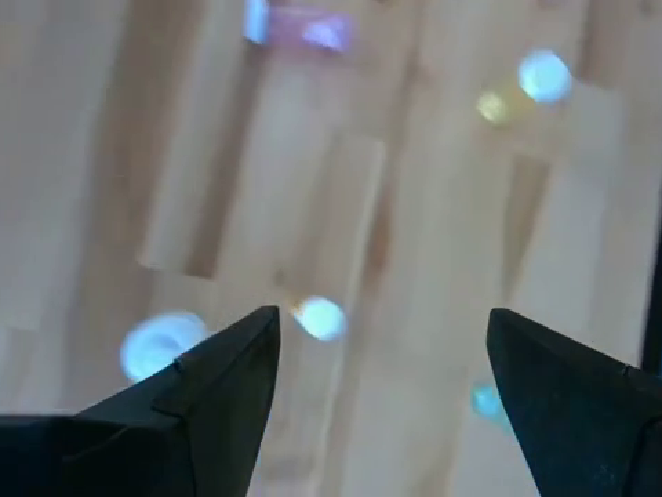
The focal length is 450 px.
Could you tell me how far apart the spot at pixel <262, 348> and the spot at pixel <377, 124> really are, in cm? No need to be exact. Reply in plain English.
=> approx 24 centimetres
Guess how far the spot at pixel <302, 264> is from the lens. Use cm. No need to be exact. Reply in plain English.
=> I'd say 29 centimetres.
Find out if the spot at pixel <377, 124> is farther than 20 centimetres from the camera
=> Yes
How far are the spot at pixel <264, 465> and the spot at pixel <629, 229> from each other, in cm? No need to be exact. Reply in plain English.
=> roughly 32 centimetres
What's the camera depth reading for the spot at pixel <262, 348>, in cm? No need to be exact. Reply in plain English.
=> 9 centimetres.
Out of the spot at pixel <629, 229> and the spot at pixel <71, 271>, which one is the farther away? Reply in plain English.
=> The spot at pixel <629, 229> is deeper.
